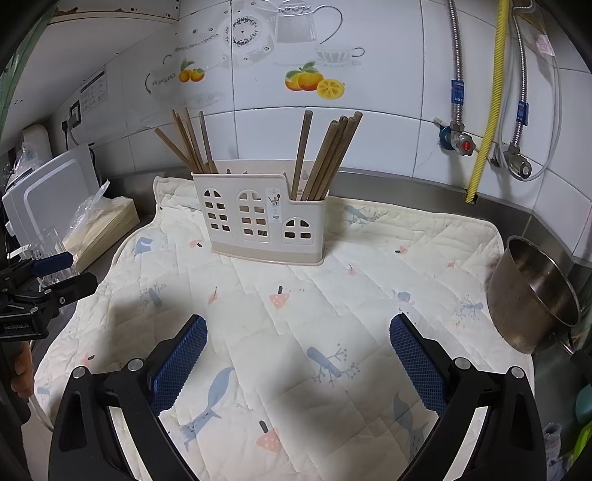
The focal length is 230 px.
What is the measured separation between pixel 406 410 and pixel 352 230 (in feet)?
0.981

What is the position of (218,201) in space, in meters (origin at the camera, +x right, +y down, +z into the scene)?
(-0.110, -0.055, 0.312)

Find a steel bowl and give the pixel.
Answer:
(533,294)

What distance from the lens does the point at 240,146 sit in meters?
0.408

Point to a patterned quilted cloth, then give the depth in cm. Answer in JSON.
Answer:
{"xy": [297, 297], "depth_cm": 29.4}

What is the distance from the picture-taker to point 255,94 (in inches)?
13.60

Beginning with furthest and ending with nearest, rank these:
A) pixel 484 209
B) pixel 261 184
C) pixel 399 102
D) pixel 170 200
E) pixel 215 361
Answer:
pixel 170 200
pixel 484 209
pixel 399 102
pixel 261 184
pixel 215 361

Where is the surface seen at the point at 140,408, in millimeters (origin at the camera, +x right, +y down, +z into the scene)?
(-45, 47, 41)

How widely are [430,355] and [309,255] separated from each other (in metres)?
0.270

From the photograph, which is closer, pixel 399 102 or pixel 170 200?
pixel 399 102

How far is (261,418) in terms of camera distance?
16.4 cm

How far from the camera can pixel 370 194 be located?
37.8 cm

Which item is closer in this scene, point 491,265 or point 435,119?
point 435,119

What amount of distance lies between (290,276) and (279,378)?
152 millimetres

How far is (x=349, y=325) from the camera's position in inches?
10.00

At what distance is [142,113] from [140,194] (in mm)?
213

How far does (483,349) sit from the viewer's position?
0.196m

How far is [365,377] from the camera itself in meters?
0.196

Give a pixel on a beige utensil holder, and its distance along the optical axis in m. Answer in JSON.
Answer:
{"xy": [260, 219], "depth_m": 0.311}

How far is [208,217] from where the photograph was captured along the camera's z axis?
0.340 meters
